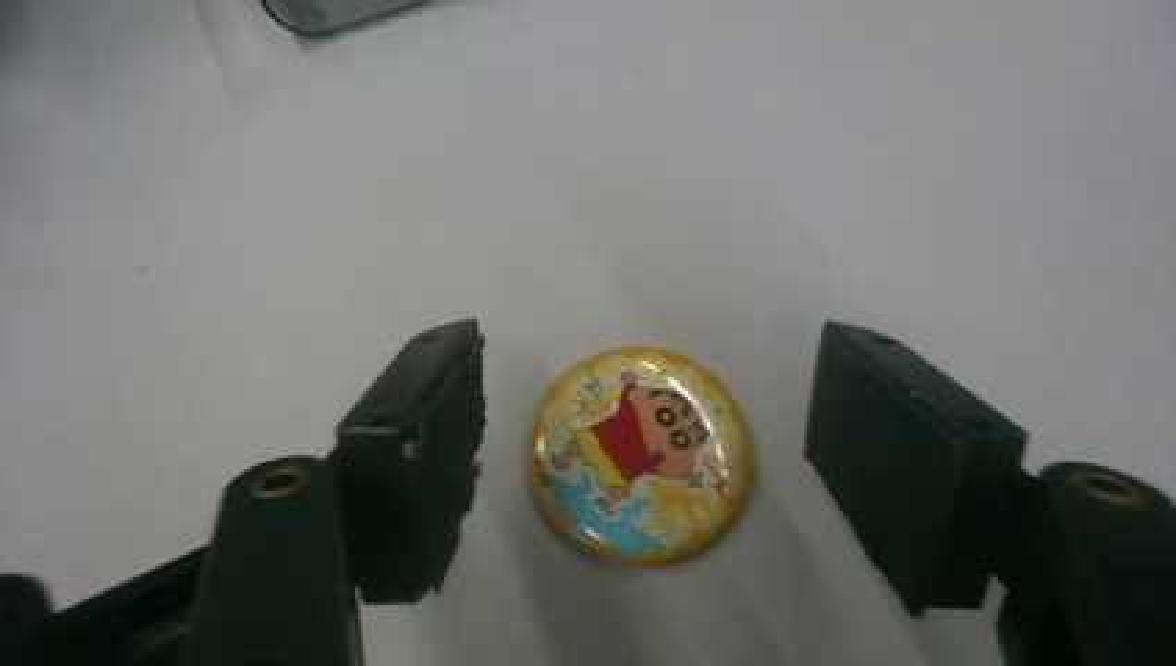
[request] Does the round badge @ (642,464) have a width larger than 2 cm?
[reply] Yes
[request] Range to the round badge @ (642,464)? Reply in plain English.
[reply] The distance between the lens and the round badge @ (642,464) is 11.8 cm.
